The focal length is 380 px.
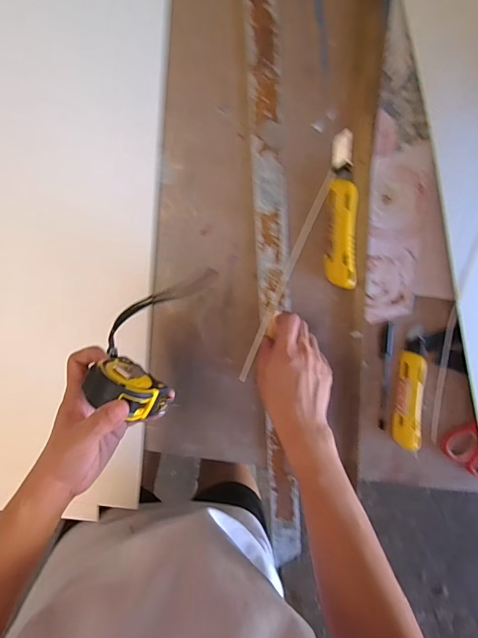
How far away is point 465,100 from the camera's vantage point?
16.60 inches

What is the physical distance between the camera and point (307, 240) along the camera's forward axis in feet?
1.585

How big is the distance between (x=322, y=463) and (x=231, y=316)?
21.5 centimetres

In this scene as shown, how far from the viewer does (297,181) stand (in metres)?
0.474

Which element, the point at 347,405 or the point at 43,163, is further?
the point at 43,163

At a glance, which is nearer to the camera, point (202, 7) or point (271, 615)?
point (271, 615)

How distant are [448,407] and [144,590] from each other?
413mm

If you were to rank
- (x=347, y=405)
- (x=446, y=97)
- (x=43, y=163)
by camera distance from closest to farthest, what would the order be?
(x=446, y=97) → (x=347, y=405) → (x=43, y=163)

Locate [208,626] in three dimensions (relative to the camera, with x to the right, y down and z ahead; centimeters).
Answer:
(-2.2, 22.2, 27.7)

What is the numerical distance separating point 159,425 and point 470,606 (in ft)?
5.209

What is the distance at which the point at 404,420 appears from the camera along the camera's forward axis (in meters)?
0.503

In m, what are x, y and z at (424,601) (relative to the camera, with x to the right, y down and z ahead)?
(0.695, 1.058, 1.439)

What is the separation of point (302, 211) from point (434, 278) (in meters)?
0.182

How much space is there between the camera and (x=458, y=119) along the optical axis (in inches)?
16.94

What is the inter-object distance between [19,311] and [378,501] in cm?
131.1

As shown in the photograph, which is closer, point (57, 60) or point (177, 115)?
point (177, 115)

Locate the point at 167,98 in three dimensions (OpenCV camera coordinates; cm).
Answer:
(-8.6, -26.6, 46.5)

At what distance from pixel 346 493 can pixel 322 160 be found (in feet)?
1.240

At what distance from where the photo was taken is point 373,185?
0.471 meters

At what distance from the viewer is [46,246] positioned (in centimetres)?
89.9

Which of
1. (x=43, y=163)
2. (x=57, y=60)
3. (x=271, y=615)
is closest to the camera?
(x=271, y=615)

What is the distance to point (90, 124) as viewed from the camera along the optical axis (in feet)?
2.480

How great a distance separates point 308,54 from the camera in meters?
0.458
